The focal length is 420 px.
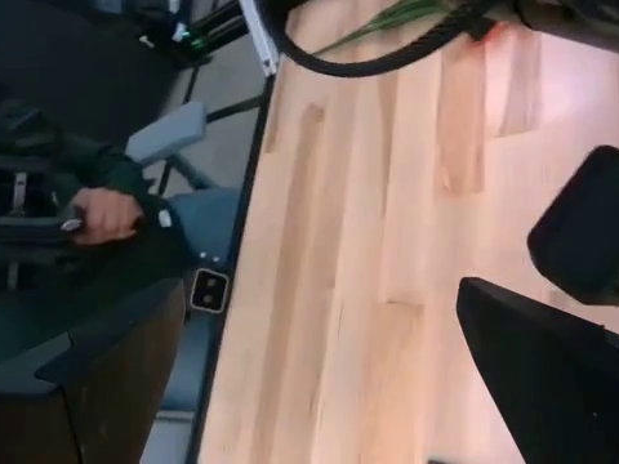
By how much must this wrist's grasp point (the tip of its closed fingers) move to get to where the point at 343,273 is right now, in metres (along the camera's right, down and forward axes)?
(0.028, 0.024, 0.303)

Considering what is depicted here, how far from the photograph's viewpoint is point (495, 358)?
9.3cm

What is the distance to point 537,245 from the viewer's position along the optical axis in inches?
5.05

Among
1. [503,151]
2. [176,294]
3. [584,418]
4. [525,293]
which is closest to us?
[584,418]

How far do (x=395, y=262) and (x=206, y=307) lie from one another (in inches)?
8.66

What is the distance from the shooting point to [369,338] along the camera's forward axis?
1.225 feet

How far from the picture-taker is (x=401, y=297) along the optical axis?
36.9 cm

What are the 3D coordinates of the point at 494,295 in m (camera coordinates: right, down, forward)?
(0.041, 0.014, 0.094)

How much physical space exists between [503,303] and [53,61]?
7.497 feet

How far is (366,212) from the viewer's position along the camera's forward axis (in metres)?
0.421

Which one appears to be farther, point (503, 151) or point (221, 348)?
point (221, 348)

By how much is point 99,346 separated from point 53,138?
0.616 metres

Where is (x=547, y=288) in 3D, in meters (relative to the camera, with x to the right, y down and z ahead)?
(0.169, 0.040, 0.303)

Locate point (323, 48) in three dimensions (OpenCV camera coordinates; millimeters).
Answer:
(18, -244, 552)

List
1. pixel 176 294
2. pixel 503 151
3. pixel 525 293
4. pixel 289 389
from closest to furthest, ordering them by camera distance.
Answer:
pixel 176 294
pixel 525 293
pixel 503 151
pixel 289 389

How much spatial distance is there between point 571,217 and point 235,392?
402 millimetres

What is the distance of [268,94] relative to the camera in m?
0.596

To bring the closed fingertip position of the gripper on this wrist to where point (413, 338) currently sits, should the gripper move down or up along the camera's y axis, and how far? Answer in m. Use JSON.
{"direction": "down", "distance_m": 0.071}

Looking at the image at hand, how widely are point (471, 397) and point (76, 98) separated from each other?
7.148 feet

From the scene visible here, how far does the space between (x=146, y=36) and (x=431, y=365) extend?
27.38 inches

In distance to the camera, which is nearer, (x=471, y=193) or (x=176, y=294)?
(x=176, y=294)

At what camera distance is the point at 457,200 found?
367mm

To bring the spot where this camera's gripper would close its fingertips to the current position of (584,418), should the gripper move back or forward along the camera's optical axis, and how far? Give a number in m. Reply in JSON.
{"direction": "back", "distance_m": 0.039}

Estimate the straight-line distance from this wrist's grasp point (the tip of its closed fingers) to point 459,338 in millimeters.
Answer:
252

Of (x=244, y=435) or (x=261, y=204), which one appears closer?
(x=244, y=435)

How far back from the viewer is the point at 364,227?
0.417 meters

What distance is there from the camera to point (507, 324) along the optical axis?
3.49 inches
